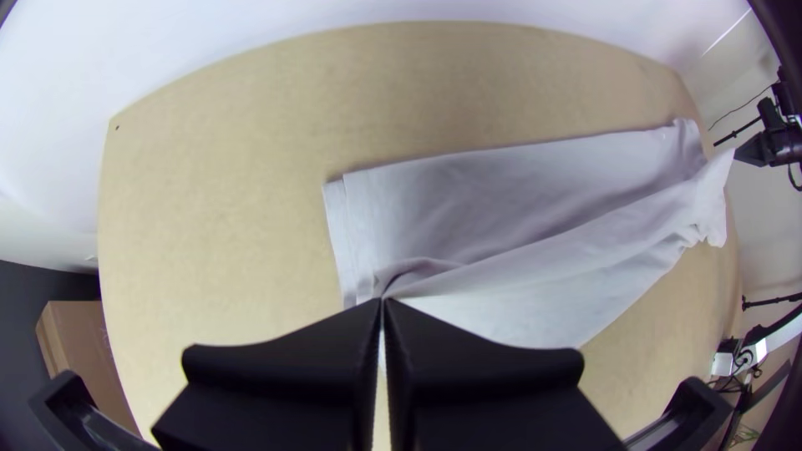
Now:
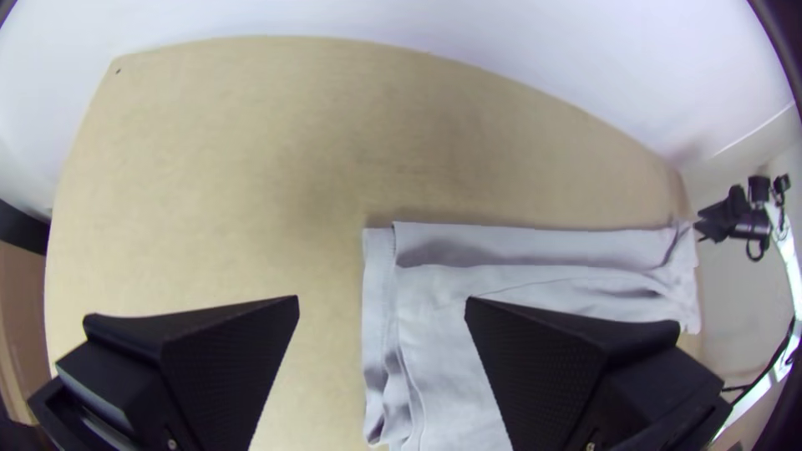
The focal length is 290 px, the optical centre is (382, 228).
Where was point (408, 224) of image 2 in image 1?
[356, 173]
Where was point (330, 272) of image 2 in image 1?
[304, 225]
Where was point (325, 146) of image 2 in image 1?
[285, 131]
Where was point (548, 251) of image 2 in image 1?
[509, 168]
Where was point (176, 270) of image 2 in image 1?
[197, 253]
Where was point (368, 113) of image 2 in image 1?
[314, 94]
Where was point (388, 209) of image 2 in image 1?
[343, 165]
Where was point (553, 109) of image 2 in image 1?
[501, 37]
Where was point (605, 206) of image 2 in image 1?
[577, 116]
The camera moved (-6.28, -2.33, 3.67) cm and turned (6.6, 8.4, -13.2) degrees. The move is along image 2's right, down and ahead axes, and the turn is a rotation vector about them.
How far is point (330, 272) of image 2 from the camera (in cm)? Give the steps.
Match in image 1: (304, 225)
Lens distortion: small
With the camera's turn undone = (304, 225) rotated by (-6.6, -8.4, 13.2) degrees = (255, 235)
Shift in x = 255 - 330 = -75 px
Pixels from centre = 255 - 382 = -127 px
Depth = (focal length × move right - pixels from centre × move ahead) / shift = (290 × (-6.28) - (-127) × 3.67) / (-75) = (-1821.2 - (-466.09)) / (-75) = -1355.11 / (-75) = 18.1 cm
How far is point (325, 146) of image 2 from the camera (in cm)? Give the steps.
Match in image 1: (285, 131)
Lens distortion: too large to triangulate
Estimated depth ≈ 20.1 cm
